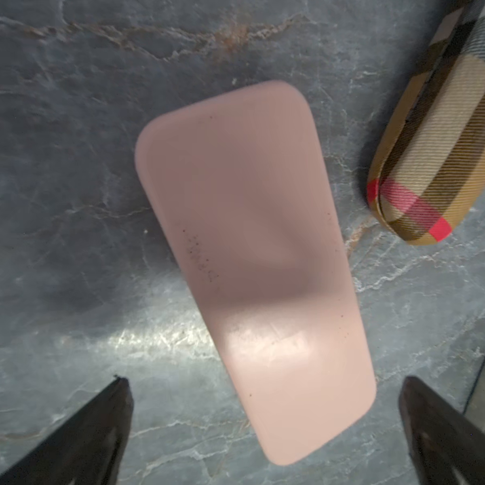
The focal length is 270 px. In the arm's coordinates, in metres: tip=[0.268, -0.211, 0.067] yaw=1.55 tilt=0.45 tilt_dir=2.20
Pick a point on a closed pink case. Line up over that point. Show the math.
Closed pink case: pixel (254, 269)
Going straight down, the gripper lands at: (243, 361)
Offset right in the picture ~ 0.005 m
Offset up in the picture ~ 0.036 m
Picture right, in the arm's axes = (cos(yaw), sin(yaw)) = (cos(1.55), sin(1.55)) = (0.021, 1.000)
Picture up, in the arm's axes = (-sin(yaw), cos(yaw)) = (-1.000, 0.021)
Move = offset right * picture right + offset up * picture up = 0.005 * (0.021, 1.000) + 0.036 * (-1.000, 0.021) = (-0.036, 0.006) m
Goal = tip + move = (0.268, -0.211) + (-0.036, 0.006) = (0.232, -0.205) m
Distance to move = sqrt((-0.036)**2 + 0.006**2) = 0.036 m
Lined up already (within 0.02 m)? 0.036 >= 0.02, so no
